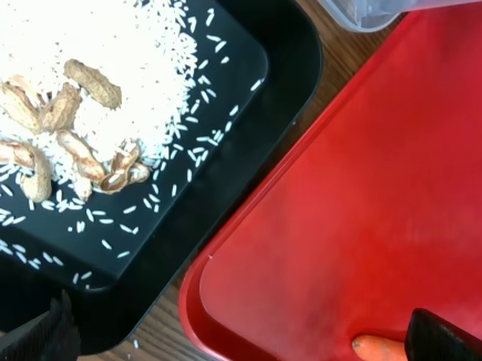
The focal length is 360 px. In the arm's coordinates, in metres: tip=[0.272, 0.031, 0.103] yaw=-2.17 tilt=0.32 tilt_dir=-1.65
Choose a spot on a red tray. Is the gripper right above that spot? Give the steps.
Red tray: at (422, 208)
Spot straight below the gripper: (188, 210)
Gap right in the picture: about 0.164 m
Gap up in the picture: about -0.018 m
Picture right, in the arm's axes = (cos(yaw), sin(yaw)) = (cos(-2.17), sin(-2.17)) = (-0.564, -0.826)
Picture up, in the arm's axes = (-sin(yaw), cos(yaw)) = (0.826, -0.564)
Move = gap right * picture right + gap up * picture up = 0.164 * (-0.564, -0.826) + (-0.018) * (0.826, -0.564) = (-0.107, -0.125) m
New position = tip + move = (0.272, 0.031) + (-0.107, -0.125) = (0.165, -0.094) m
Distance to move = sqrt((-0.107)^2 + (-0.125)^2) = 0.165 m
Lined up (within 0.02 m)? 0.165 >= 0.02, so no
